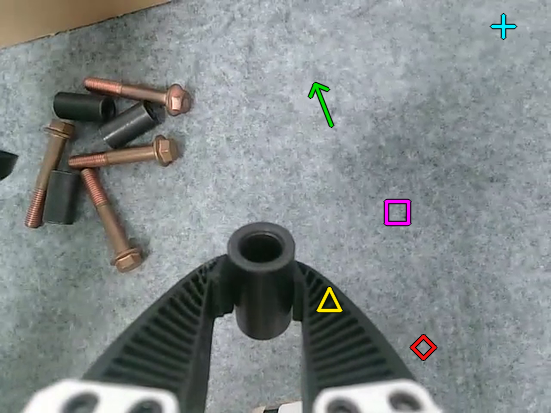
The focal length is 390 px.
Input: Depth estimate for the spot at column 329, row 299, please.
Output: I'd say 10.9 cm.
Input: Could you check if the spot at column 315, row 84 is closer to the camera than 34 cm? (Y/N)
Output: Y
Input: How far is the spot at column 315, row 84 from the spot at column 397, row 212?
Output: Somewhere around 9.9 cm.
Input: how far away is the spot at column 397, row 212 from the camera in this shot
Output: The spot at column 397, row 212 sits about 24.6 cm away.
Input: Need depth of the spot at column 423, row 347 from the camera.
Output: The spot at column 423, row 347 sits about 23.9 cm away.
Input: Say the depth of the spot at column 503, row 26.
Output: I'd say 24.9 cm.
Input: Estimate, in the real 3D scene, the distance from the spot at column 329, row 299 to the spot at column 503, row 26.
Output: It comes to 23.6 cm.
